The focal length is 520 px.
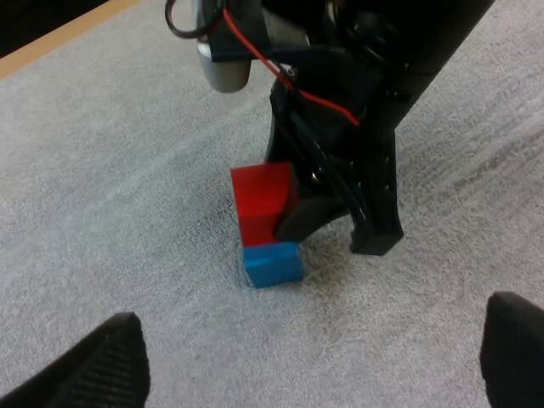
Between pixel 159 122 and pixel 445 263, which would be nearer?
pixel 445 263

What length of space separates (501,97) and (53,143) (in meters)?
0.42

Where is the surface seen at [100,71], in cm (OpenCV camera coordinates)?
(-19.5, -15.1, 55.8)

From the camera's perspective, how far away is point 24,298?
16.35 inches

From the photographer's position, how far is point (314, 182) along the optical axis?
28.4 cm

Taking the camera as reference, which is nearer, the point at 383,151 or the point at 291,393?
the point at 383,151

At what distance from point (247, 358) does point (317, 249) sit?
0.10 m

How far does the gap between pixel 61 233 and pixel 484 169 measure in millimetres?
356

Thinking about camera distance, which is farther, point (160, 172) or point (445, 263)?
point (160, 172)

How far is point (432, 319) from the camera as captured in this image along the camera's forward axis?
35.7 cm

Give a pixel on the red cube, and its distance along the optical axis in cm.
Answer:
(262, 200), 31.0 cm

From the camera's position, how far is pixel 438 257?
0.38 metres

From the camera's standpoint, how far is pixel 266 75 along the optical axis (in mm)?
517

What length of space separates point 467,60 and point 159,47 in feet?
1.05

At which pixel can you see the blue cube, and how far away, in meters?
[272,264], 0.359 meters

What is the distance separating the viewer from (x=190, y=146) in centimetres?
47.9

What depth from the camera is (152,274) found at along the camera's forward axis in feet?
1.34

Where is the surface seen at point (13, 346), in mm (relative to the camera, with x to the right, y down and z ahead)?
(-203, 100, 393)

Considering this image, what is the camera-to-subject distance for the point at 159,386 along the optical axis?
36.1 cm
